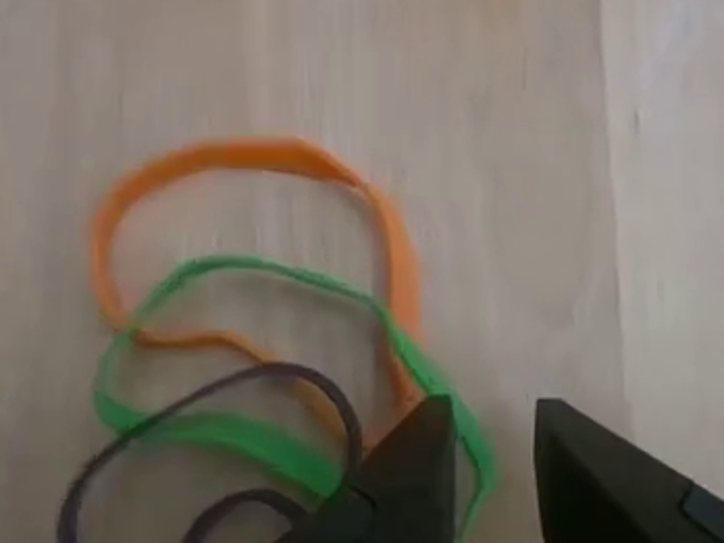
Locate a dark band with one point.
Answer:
(182, 404)

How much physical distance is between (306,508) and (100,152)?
76 millimetres

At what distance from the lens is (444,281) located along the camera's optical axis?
128 mm

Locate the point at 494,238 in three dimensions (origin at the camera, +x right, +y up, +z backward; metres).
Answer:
(0.026, 0.006, -0.130)

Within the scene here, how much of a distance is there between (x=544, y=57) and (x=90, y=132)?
8.9cm

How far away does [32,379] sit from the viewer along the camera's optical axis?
124mm

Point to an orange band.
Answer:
[231, 150]

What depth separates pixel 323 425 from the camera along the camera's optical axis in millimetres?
121

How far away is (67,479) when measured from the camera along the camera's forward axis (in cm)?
12.1

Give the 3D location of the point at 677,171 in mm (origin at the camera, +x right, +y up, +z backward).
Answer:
(64, 20, -133)

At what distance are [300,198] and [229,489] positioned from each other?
5.4 cm

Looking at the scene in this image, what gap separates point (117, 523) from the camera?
0.390ft

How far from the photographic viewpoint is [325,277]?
127 millimetres

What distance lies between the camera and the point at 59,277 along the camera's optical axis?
0.128 meters

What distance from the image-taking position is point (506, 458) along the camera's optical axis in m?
0.121

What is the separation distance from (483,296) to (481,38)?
0.053m

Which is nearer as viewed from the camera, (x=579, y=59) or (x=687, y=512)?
(x=687, y=512)

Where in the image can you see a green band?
(425,371)

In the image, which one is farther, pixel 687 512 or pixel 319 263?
pixel 319 263
